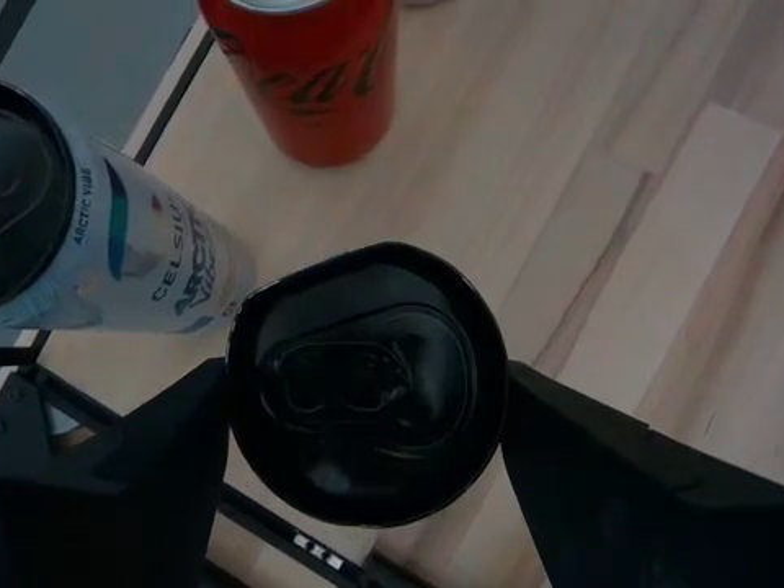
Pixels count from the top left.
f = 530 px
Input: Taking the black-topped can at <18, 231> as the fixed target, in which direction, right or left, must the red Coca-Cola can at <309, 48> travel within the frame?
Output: Left.
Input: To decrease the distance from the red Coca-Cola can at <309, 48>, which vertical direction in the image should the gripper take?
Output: Up.
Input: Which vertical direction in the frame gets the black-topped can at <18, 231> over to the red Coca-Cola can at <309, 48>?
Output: Up.
